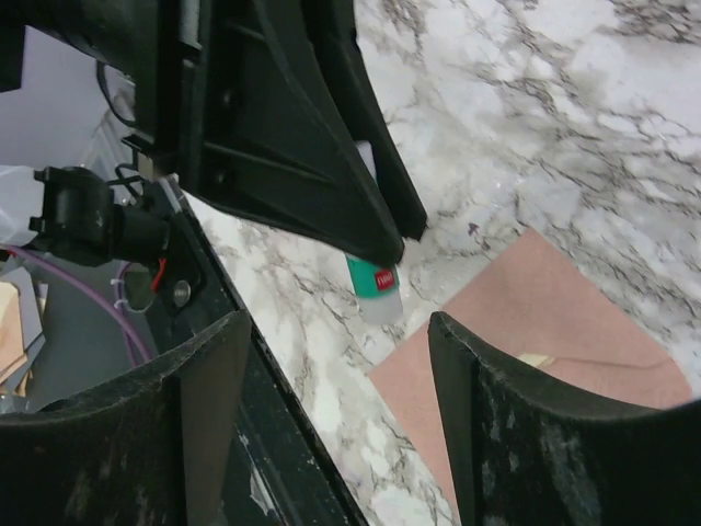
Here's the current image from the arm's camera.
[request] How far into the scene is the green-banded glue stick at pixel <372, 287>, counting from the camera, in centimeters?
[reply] 17.2 centimeters
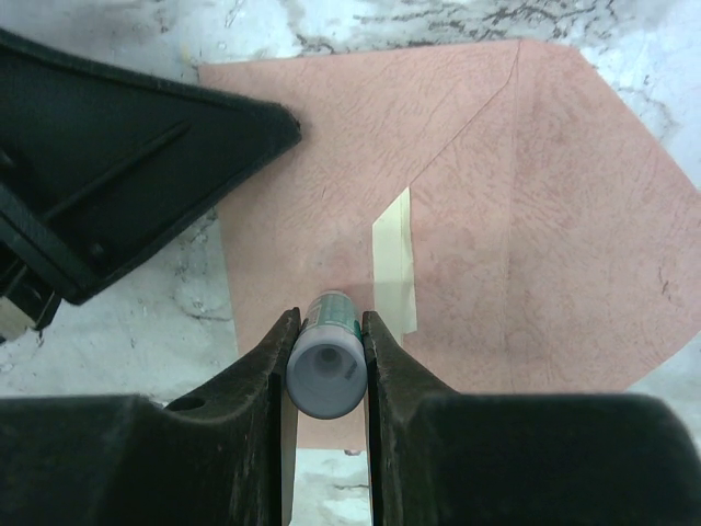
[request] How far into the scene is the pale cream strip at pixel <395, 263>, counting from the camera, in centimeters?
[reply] 16.6 centimeters
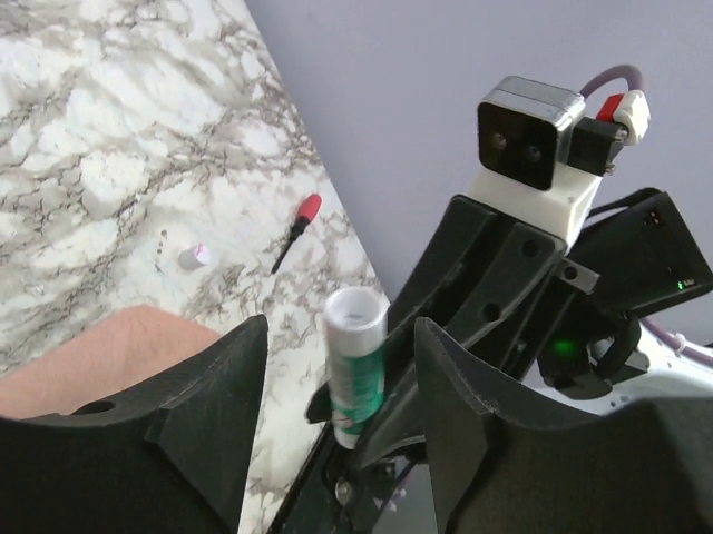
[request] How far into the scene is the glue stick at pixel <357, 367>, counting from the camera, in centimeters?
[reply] 14.6 centimeters
